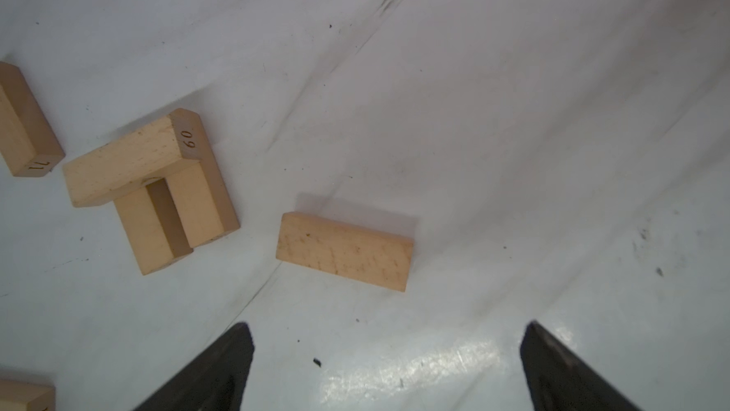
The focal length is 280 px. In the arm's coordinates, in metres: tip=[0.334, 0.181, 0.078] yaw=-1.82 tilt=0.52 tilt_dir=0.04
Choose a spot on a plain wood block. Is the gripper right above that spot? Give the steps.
Plain wood block: at (154, 152)
Going straight down, the gripper lands at: (398, 285)
Offset right in the picture ≈ -0.130 m
Offset up in the picture ≈ 0.066 m
Picture right, in the arm's axes = (cos(yaw), sin(yaw)) = (cos(-1.82), sin(-1.82)) = (-0.247, -0.969)
Picture up, in the arm's axes = (-sin(yaw), cos(yaw)) = (0.969, -0.247)
Move = offset right × picture right + offset up × picture up = -0.130 × (-0.247, -0.969) + 0.066 × (0.969, -0.247) = (0.096, 0.110) m
Goal = tip + move = (0.334, 0.181) + (0.096, 0.110) = (0.430, 0.291) m
Length of the move = √(0.096² + 0.110²) = 0.146 m
Lined up (within 0.02 m)? 0.146 ≥ 0.02, so no
